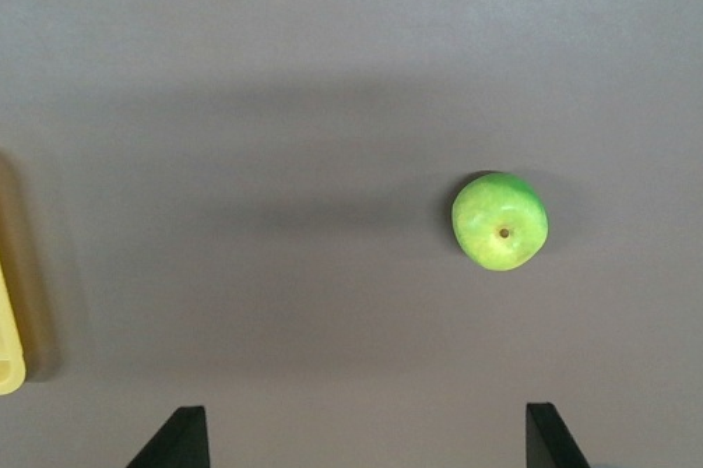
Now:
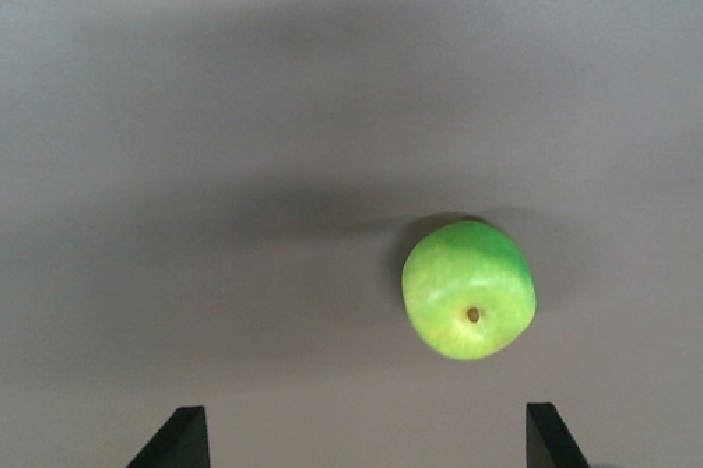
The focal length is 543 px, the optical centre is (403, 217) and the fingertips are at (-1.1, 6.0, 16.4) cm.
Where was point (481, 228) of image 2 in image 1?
[510, 176]
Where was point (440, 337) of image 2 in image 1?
[480, 247]
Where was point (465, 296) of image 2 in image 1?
[500, 216]
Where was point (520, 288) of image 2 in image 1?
[538, 214]
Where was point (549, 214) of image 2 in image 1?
[558, 173]
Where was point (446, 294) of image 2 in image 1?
[487, 214]
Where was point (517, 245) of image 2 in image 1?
[535, 191]
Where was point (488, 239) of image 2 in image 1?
[516, 181]
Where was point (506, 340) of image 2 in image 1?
[526, 255]
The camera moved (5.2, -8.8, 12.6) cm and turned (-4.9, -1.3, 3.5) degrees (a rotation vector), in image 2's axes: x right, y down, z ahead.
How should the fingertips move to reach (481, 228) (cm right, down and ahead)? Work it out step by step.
Match in image 1: (510, 176)
Lens distortion: small
Corrected for the turn = (510, 176) rotated by (4.9, 1.3, -3.5) degrees = (520, 122)
Parallax in y = 122 - 228 = -106 px
Pixels from centre = 122 - 217 = -95 px
Depth = (focal length * move down - pixels from centre * move ahead) / parallax = (543 * (-8.8) - (-95) * 12.6) / (-106) = (-4778.4 - (-1197)) / (-106) = -3581.4 / (-106) = 33.8 cm
Right of the camera = (x - centre x) * depth / focal length = (481 - 403) * 33.8 / 543 = 4.9 cm
Down from the camera = (y - centre y) * depth / focal length = (228 - 217) * 33.8 / 543 = 0.7 cm
Offset = (right, down, depth) - fingertips = (4.9, 0.7, 33.8) - (-1.1, 6.0, 16.4) = (6.0, -5.3, 17.4) cm
Between the fingers? no
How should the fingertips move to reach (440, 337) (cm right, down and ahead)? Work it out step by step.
Match in image 1: (480, 247)
Lens distortion: small
Corrected for the turn = (480, 247) rotated by (4.9, 1.3, -3.5) degrees = (493, 195)
Parallax in y = 195 - 337 = -142 px
Pixels from centre = 195 - 217 = -22 px
Depth = (focal length * move down - pixels from centre * move ahead) / parallax = (543 * (-8.8) - (-22) * 12.6) / (-142) = (-4778.4 - (-277.2)) / (-142) = -4501.2 / (-142) = 31.7 cm
Right of the camera = (x - centre x) * depth / focal length = (440 - 403) * 31.7 / 543 = 2.2 cm
Down from the camera = (y - centre y) * depth / focal length = (337 - 217) * 31.7 / 543 = 7.0 cm
Offset = (right, down, depth) - fingertips = (2.2, 7.0, 31.7) - (-1.1, 6.0, 16.4) = (3.3, 1.0, 15.3) cm
Between the fingers? no
